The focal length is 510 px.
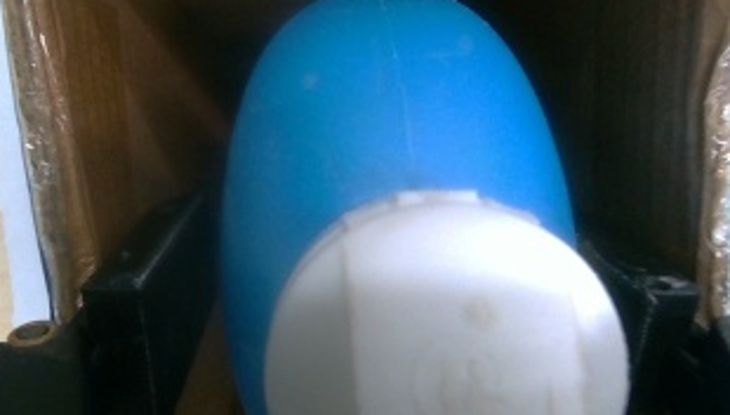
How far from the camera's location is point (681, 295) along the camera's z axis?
0.067 m

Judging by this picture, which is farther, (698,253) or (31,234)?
(31,234)

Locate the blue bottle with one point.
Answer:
(392, 152)

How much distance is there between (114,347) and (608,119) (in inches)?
3.60

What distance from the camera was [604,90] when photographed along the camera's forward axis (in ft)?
0.322

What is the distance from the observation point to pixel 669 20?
0.264 ft

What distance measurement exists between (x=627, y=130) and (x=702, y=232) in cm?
2.6

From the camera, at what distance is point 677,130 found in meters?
0.081

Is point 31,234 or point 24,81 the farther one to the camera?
point 31,234

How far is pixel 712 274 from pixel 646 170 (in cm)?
2.5

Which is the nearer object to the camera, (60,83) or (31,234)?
(60,83)

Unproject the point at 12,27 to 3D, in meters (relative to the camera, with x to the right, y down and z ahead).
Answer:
(-0.050, -0.026, 0.067)

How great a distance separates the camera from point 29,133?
7.0 centimetres

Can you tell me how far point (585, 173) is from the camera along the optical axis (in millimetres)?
100

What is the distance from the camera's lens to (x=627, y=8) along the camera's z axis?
3.54 inches

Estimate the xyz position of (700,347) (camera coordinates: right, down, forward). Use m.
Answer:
(0.043, 0.018, 0.070)

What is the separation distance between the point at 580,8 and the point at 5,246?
27.5 centimetres

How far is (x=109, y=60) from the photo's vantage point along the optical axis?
0.291ft
